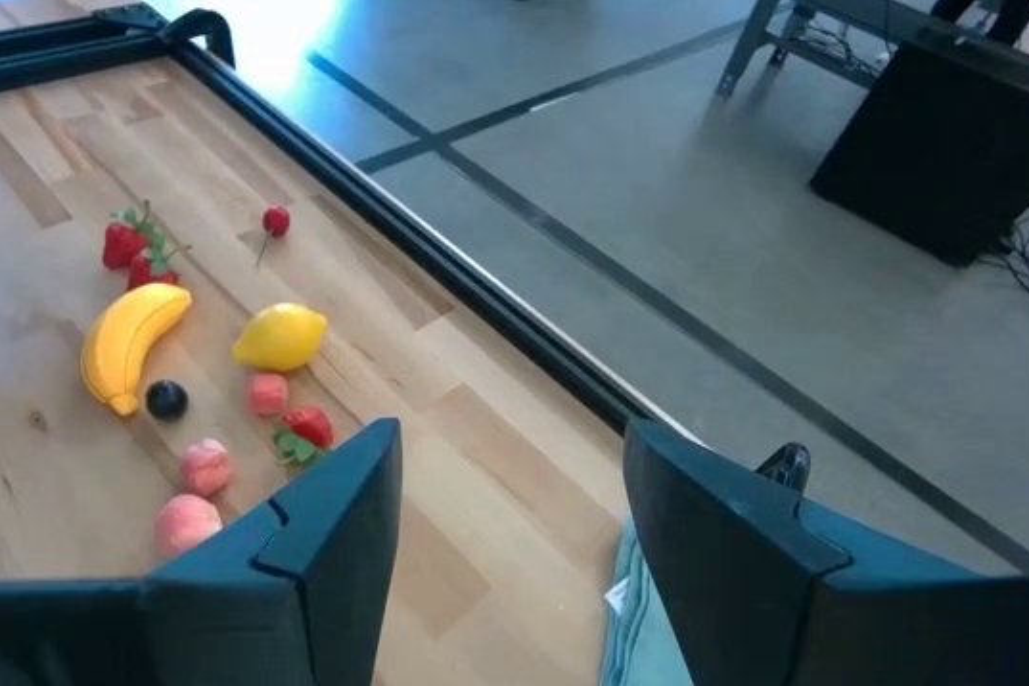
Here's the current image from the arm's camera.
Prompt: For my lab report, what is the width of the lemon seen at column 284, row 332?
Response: about 4.5 centimetres

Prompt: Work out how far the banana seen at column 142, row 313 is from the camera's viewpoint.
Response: about 39.6 centimetres

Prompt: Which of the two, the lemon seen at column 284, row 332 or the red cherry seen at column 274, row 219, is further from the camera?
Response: the red cherry

